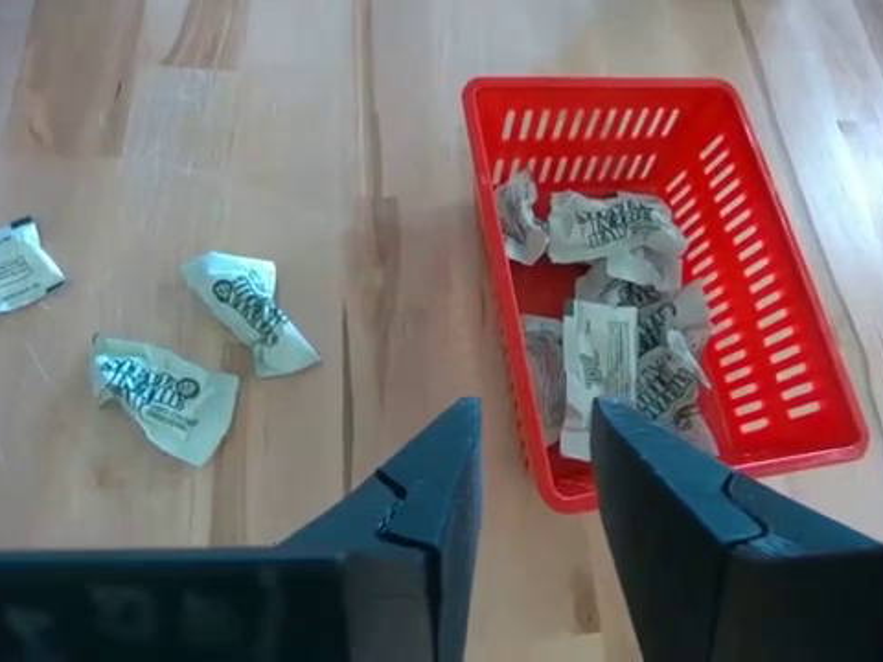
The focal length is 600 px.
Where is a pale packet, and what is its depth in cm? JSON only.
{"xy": [175, 396], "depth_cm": 20.2}
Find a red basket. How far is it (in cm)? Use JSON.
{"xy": [604, 135], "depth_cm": 24.7}
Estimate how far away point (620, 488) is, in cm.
8.8
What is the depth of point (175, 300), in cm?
22.2
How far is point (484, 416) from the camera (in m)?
0.229
